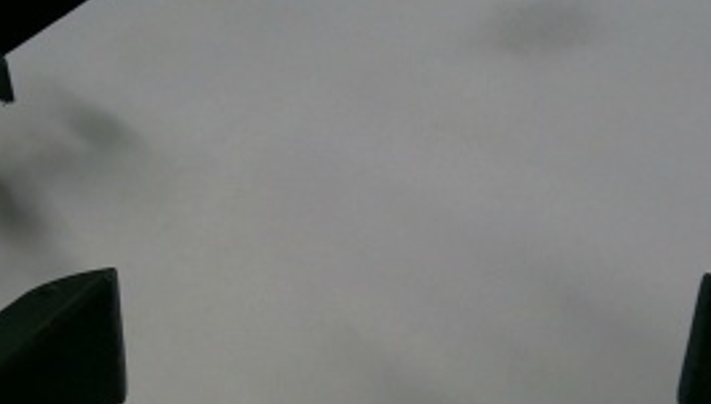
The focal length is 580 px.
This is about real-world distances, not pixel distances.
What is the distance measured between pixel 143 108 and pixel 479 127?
23.1 centimetres

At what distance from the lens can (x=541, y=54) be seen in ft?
0.993

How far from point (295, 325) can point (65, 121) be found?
273mm

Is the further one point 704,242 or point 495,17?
point 495,17

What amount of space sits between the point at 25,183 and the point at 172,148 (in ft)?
0.362

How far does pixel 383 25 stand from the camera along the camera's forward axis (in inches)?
14.45

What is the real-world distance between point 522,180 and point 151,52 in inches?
12.20

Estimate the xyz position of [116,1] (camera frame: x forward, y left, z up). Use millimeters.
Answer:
(528, 215, 180)

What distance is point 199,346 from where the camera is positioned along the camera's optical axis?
9.66 inches

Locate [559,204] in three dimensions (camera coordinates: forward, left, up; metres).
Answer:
(0.238, -0.083, -0.001)

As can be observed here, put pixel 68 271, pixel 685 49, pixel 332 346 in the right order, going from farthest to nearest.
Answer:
pixel 68 271 > pixel 685 49 > pixel 332 346

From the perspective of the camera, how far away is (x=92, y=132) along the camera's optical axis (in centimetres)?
39.0

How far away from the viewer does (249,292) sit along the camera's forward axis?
25.6 cm

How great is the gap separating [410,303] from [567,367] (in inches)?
2.48

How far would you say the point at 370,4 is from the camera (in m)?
0.387

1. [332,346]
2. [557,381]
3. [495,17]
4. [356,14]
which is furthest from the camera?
[356,14]

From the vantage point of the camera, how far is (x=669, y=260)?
20.8cm

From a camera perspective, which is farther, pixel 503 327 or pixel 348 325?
pixel 348 325

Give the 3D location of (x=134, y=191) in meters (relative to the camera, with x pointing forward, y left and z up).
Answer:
(0.332, 0.127, 0.006)

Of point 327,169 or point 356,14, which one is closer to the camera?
point 327,169

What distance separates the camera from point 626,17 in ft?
0.990

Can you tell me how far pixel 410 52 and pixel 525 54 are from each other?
65 millimetres

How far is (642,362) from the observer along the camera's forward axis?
0.187m
